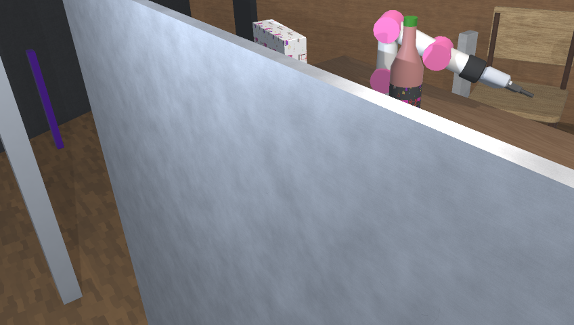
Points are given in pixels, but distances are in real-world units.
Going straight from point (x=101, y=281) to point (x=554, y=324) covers 2.15 meters.
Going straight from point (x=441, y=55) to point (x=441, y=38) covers 0.06 meters.
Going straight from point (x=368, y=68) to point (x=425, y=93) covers 0.27 meters.
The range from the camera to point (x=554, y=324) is 0.34 meters.
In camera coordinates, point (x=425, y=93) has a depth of 1.51 meters.
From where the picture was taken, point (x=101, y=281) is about 2.20 meters away.
